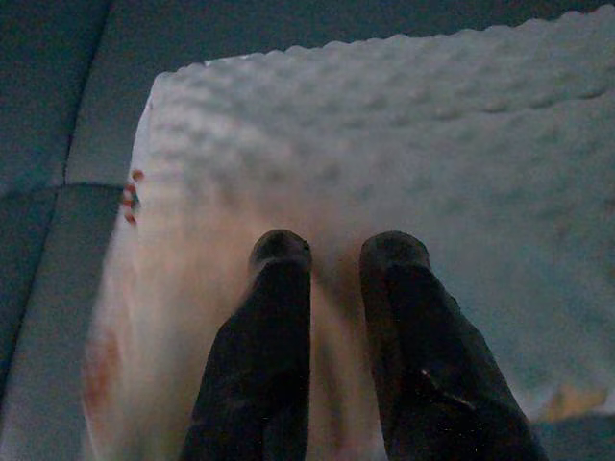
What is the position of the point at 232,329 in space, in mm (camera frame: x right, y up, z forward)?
(-14, -18, 68)

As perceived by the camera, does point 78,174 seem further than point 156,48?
No

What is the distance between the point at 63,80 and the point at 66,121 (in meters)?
0.051

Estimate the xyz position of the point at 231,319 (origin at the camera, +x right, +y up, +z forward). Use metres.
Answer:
(-0.015, -0.017, 0.073)

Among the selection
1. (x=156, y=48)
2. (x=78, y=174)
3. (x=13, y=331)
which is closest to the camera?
(x=13, y=331)

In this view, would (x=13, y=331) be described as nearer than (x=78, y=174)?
Yes

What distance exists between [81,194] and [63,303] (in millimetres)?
78

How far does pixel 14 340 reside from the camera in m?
0.212

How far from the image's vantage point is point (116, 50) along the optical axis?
1.099 ft

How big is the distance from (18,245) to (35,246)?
1.2 centimetres

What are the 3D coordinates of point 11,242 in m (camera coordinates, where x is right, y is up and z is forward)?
(-0.192, -0.008, 0.246)

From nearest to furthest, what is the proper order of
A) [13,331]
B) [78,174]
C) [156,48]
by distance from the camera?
[13,331] → [78,174] → [156,48]

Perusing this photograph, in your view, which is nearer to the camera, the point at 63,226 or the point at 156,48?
the point at 63,226

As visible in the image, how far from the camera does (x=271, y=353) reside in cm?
6.1

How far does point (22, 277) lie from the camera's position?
9.16 inches

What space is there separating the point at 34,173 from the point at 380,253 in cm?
28.6

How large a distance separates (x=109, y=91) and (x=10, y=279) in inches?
6.27

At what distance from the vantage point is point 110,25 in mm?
356

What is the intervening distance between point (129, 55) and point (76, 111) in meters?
0.068

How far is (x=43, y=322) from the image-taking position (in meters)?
0.209

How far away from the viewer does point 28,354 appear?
202mm

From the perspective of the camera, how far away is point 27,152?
0.932ft

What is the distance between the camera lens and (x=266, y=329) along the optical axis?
0.065 metres
